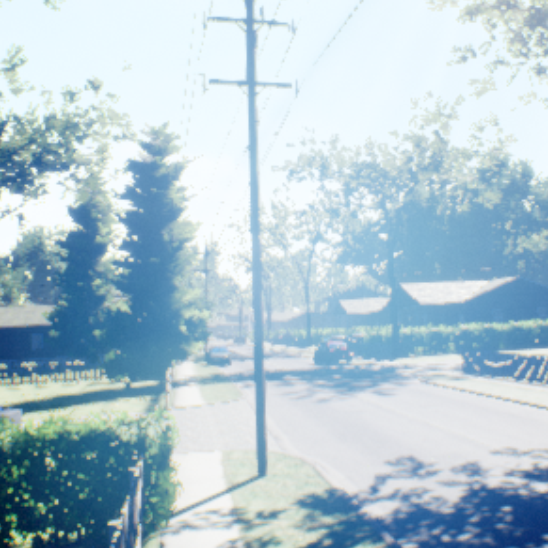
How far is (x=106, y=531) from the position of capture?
36.1 feet

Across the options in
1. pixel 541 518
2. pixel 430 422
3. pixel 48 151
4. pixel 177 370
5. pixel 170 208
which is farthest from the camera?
pixel 177 370

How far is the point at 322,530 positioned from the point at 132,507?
319 cm

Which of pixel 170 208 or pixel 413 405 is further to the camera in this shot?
pixel 170 208

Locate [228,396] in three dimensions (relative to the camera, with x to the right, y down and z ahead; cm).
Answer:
(-191, 527, 2911)

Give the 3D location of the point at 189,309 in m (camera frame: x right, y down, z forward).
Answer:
(-4.92, 1.79, 37.54)

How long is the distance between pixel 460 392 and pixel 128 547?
822 inches

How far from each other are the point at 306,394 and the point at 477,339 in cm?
3018

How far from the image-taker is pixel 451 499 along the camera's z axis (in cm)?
1126

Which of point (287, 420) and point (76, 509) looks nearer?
point (76, 509)

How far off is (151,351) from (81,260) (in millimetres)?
31941

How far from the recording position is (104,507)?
10.1 m

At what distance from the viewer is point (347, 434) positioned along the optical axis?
18148 millimetres

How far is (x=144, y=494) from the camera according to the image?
34.6ft

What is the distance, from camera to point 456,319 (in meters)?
63.5

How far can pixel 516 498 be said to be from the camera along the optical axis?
36.2ft

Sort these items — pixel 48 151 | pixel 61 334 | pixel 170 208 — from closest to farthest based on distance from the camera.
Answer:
pixel 170 208 < pixel 48 151 < pixel 61 334

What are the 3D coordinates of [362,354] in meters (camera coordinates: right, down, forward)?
(7.93, 6.56, 53.90)

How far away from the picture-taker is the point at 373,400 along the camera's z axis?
25.3 metres

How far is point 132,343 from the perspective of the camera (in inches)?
1428

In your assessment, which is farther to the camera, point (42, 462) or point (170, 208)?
point (170, 208)

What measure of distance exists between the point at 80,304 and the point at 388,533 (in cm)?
5787

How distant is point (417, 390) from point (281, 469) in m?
15.1
